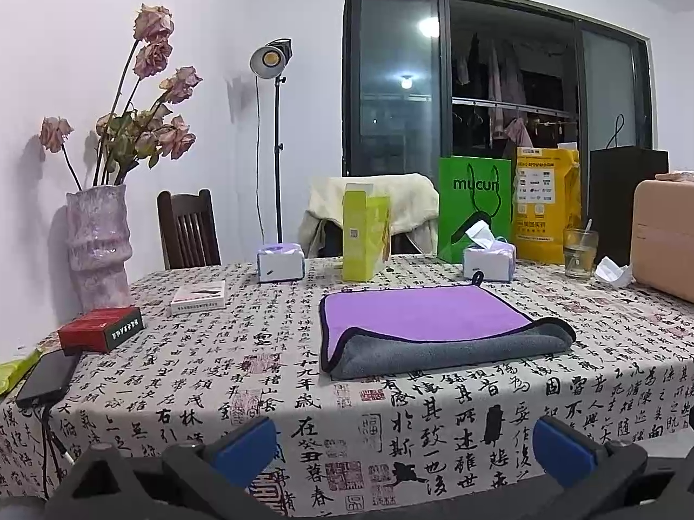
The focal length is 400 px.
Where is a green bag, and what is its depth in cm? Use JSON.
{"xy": [475, 188], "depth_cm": 95.0}
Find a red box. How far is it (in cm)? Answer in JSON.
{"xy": [99, 329], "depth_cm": 43.5}
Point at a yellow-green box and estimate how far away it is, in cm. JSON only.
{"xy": [364, 224], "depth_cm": 76.3}
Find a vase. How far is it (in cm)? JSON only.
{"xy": [99, 248], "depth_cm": 55.8}
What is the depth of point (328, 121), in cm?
207.9
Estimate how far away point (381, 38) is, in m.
2.093
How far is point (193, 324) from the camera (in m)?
0.551
